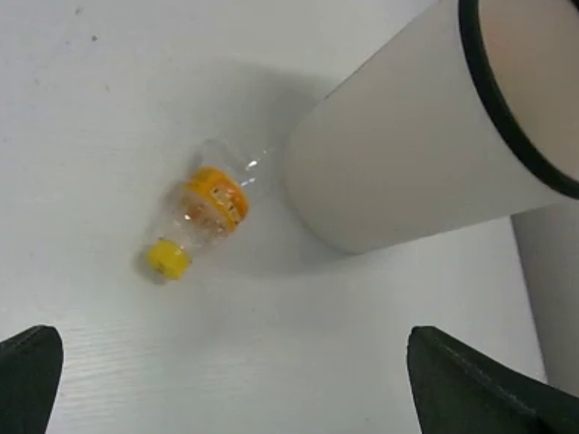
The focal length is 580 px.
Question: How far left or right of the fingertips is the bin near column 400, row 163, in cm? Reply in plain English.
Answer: The sideways correction needed to align the end effector with the bin near column 400, row 163 is 11.6 centimeters right.

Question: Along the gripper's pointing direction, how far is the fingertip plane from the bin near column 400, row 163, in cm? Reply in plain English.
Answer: Along the gripper's pointing direction, the bin near column 400, row 163 lies ahead of the fingertips by 26.1 centimeters.

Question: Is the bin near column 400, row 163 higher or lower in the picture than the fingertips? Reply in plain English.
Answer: The bin near column 400, row 163 is higher in the picture.

